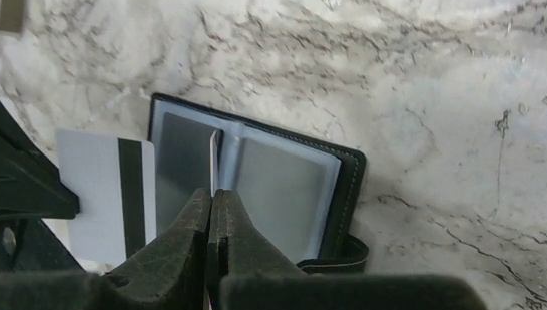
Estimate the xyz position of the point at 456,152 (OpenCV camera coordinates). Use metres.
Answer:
(0.077, -0.001, 0.191)

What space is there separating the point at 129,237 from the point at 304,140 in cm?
10.7

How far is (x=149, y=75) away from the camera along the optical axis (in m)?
0.307

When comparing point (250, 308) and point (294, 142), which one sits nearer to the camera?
point (250, 308)

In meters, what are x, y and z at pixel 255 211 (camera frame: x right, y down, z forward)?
(-0.010, 0.031, 0.244)

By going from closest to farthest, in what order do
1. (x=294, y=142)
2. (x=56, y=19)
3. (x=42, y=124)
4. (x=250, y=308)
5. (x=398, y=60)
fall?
1. (x=250, y=308)
2. (x=398, y=60)
3. (x=294, y=142)
4. (x=56, y=19)
5. (x=42, y=124)

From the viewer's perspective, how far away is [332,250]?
0.220m

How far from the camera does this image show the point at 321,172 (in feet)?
0.722

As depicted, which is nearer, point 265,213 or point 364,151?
point 364,151

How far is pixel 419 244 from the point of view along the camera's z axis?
202 millimetres

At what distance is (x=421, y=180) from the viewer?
200mm

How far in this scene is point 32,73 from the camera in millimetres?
416

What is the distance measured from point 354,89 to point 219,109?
0.090 meters

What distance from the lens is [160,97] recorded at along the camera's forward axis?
0.945ft

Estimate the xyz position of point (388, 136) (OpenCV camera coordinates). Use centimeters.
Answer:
(5.3, -0.9, 20.7)

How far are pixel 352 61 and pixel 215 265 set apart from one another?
155mm

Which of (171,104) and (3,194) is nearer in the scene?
(3,194)

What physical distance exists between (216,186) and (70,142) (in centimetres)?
8.7

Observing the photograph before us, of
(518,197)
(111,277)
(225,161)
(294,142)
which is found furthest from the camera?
(225,161)

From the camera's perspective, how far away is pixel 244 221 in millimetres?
110

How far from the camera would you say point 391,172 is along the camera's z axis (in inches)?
8.17

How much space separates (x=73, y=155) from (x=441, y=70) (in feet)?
0.600

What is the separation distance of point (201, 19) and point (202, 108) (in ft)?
0.189
